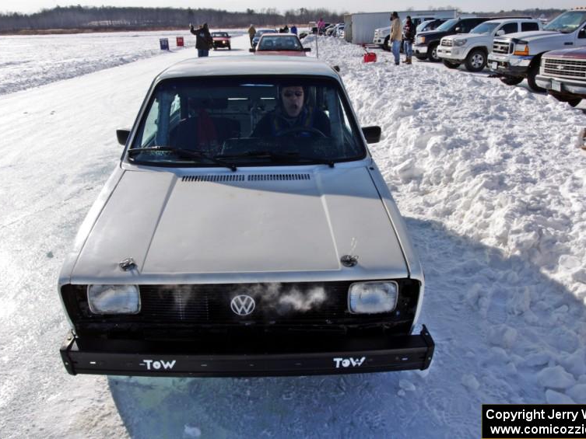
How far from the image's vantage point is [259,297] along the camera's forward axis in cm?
227

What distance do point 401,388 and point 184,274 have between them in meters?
1.40

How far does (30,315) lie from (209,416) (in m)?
1.72

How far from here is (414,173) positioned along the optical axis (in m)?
6.00

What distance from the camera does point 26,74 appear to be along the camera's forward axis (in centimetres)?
1826

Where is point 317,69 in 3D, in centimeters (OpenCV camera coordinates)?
(18, -114, 363)

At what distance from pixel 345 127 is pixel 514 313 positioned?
1.78m

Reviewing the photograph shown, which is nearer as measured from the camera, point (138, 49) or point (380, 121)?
point (380, 121)

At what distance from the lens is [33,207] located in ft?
17.4

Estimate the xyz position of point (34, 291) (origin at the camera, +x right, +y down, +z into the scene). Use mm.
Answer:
(-1996, 559, 3703)

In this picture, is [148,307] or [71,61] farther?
[71,61]

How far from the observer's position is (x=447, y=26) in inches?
821

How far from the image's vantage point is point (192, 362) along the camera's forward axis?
2240 mm

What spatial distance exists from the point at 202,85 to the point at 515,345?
2.74 meters

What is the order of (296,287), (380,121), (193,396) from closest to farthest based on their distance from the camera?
(296,287) < (193,396) < (380,121)

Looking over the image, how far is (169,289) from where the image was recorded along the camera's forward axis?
2.26 metres

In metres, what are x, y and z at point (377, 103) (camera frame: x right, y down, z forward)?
(1.69, -2.33, 9.60)

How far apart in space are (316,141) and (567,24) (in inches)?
521

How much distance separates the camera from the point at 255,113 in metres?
3.51

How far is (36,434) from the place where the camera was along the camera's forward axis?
8.03ft

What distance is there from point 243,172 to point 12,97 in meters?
13.0

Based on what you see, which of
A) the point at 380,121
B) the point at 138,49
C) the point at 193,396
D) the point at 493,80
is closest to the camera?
the point at 193,396
